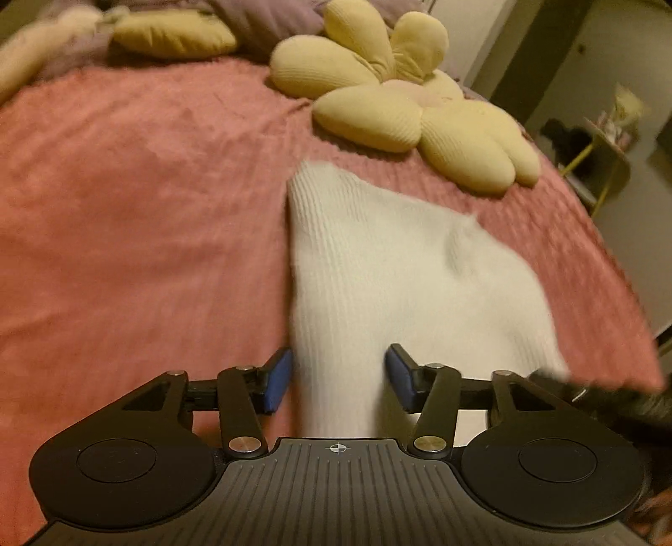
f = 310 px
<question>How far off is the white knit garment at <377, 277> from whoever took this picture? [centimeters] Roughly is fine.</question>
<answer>roughly 20cm</answer>
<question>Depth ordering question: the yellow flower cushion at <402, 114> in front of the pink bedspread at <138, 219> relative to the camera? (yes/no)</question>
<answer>no</answer>
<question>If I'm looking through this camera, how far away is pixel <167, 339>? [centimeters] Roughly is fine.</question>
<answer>roughly 18cm</answer>
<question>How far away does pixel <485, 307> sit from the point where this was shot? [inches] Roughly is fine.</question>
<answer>roughly 9in</answer>
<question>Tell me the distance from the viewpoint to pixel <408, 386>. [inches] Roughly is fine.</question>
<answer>roughly 5in</answer>
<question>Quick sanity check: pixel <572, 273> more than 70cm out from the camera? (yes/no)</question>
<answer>no</answer>
